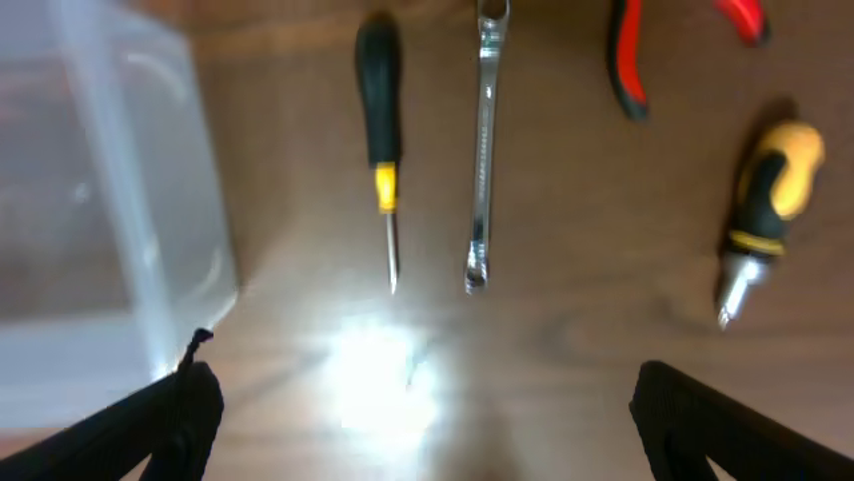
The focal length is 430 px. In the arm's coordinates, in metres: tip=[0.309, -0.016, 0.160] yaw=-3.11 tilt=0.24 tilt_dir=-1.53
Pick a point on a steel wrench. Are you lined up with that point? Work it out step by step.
Steel wrench: at (486, 148)
Where the gripper would land: (425, 243)
Offset right in the picture ≈ 0.036 m
Offset up in the picture ≈ 0.057 m
Picture right, in the arm's axes = (cos(yaw), sin(yaw)) = (cos(-3.11), sin(-3.11)) = (-1.000, -0.032)
Picture up, in the arm's axes = (-sin(yaw), cos(yaw)) = (0.032, -1.000)
Move = offset right × picture right + offset up × picture up = 0.036 × (-1.000, -0.032) + 0.057 × (0.032, -1.000) = (-0.034, -0.058) m
Target = tip + move = (0.309, -0.016) + (-0.034, -0.058) = (0.275, -0.074) m
Length of the move = √((-0.034)² + (-0.058)²) = 0.067 m
Lined up (within 0.02 m)? 0.067 ≥ 0.02, so no
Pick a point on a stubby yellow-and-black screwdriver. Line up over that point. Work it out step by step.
Stubby yellow-and-black screwdriver: at (761, 214)
Where the gripper would land: (425, 243)
Offset right in the picture ≈ 0.184 m
Offset up in the picture ≈ 0.022 m
Picture right, in the arm's axes = (cos(yaw), sin(yaw)) = (cos(-3.11), sin(-3.11)) = (-1.000, -0.032)
Picture up, in the arm's axes = (-sin(yaw), cos(yaw)) = (0.032, -1.000)
Move = offset right × picture right + offset up × picture up = 0.184 × (-1.000, -0.032) + 0.022 × (0.032, -1.000) = (-0.183, -0.028) m
Target = tip + move = (0.309, -0.016) + (-0.183, -0.028) = (0.126, -0.044) m
Length of the move = √((-0.183)² + (-0.028)²) = 0.185 m
Already lined up (within 0.02 m)? 0.185 ≥ 0.02, so no
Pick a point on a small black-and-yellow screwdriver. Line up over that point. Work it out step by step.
Small black-and-yellow screwdriver: at (379, 120)
Where the gripper would land: (425, 243)
Offset right in the picture ≈ -0.025 m
Offset up in the picture ≈ 0.072 m
Picture right, in the arm's axes = (cos(yaw), sin(yaw)) = (cos(-3.11), sin(-3.11)) = (-1.000, -0.032)
Picture up, in the arm's axes = (-sin(yaw), cos(yaw)) = (0.032, -1.000)
Move = offset right × picture right + offset up × picture up = -0.025 × (-1.000, -0.032) + 0.072 × (0.032, -1.000) = (0.027, -0.071) m
Target = tip + move = (0.309, -0.016) + (0.027, -0.071) = (0.336, -0.087) m
Length of the move = √(0.027² + (-0.071)²) = 0.076 m
Already lined up (within 0.02 m)? 0.076 ≥ 0.02, so no
